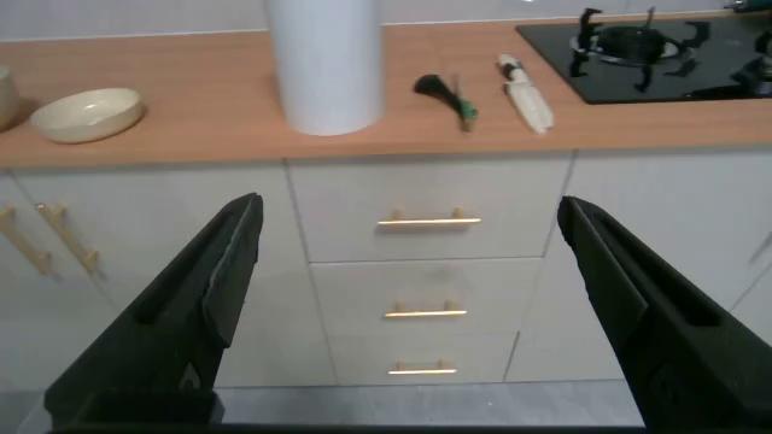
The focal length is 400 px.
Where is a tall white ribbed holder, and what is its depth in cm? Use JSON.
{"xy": [323, 60], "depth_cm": 43.9}
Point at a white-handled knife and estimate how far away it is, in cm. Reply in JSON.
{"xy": [524, 92], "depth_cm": 55.6}
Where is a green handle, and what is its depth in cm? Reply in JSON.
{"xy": [467, 110], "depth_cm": 51.3}
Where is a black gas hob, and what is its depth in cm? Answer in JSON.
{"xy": [651, 48], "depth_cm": 65.5}
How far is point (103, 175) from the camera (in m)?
0.529
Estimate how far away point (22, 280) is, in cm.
69.4
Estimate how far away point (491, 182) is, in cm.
53.8
